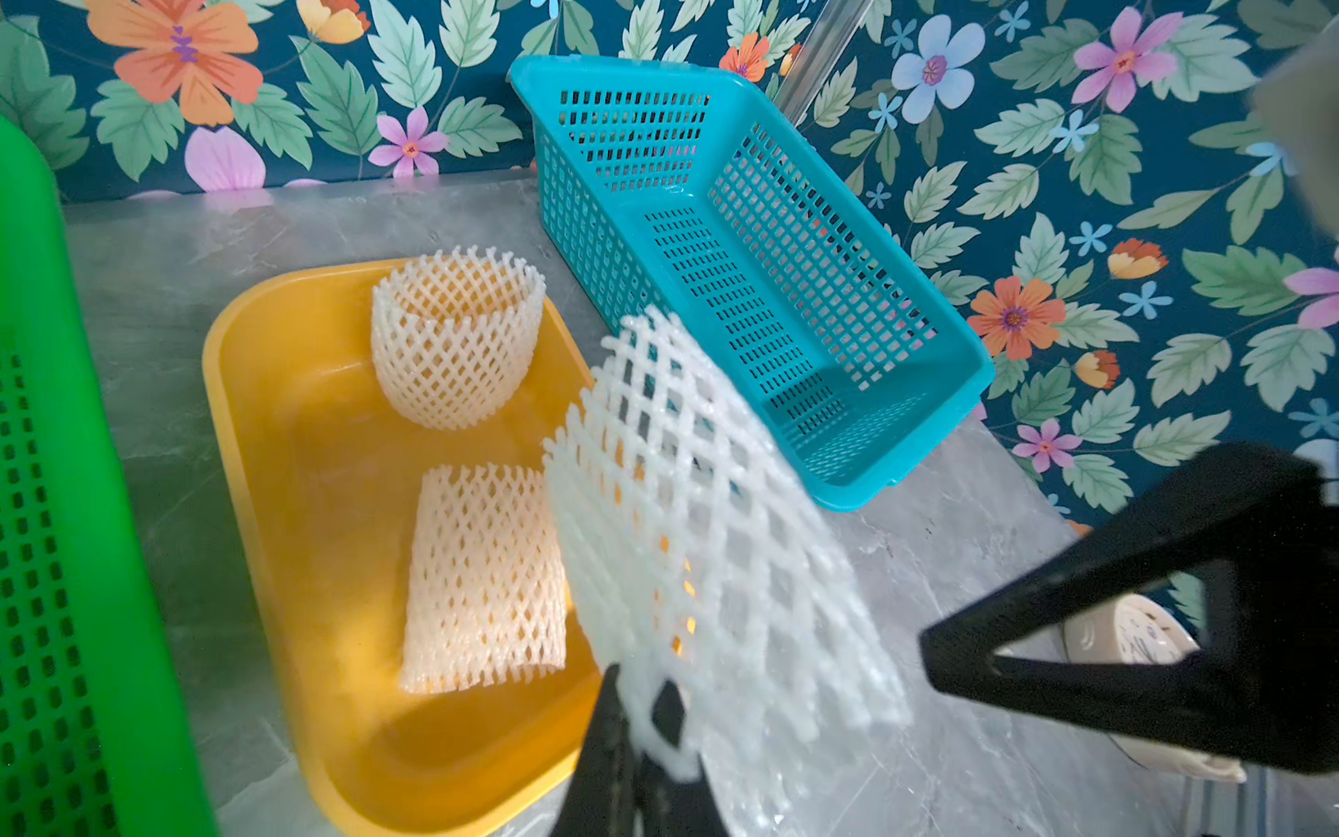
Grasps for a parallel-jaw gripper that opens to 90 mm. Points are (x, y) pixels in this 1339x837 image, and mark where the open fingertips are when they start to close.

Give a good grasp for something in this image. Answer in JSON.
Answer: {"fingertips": [[365, 346], [545, 325]]}

